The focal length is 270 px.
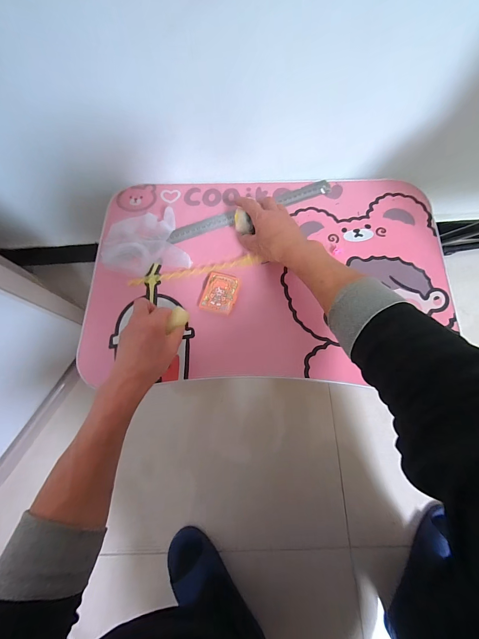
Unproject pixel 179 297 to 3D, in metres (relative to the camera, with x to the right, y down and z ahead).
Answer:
(-0.100, -0.036, 0.449)

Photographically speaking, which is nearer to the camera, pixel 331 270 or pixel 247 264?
pixel 331 270

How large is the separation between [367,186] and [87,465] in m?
0.601

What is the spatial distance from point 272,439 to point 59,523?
471mm

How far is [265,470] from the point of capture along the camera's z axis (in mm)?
616

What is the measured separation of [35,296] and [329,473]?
68.8 centimetres

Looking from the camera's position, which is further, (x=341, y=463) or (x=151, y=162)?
(x=341, y=463)

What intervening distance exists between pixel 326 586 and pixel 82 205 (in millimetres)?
940

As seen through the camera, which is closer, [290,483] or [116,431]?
[116,431]

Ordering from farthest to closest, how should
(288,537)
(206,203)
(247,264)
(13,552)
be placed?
1. (288,537)
2. (206,203)
3. (247,264)
4. (13,552)

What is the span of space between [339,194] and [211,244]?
0.256 m

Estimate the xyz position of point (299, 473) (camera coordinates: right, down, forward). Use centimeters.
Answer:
(13.7, 35.0, 60.7)

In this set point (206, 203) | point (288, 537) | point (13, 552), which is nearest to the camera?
point (13, 552)

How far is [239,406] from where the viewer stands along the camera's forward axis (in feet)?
2.092

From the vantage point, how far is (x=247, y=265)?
1.483 feet

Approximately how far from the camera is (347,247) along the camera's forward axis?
0.458 meters

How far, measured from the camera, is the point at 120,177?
0.540m

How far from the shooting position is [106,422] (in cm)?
27.9

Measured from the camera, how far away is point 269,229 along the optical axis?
14.90 inches

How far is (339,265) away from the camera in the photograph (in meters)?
0.320

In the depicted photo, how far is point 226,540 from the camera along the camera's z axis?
1.855 ft

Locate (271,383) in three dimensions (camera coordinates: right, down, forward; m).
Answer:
(0.077, 0.155, 0.651)

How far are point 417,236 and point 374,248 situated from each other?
0.079 meters
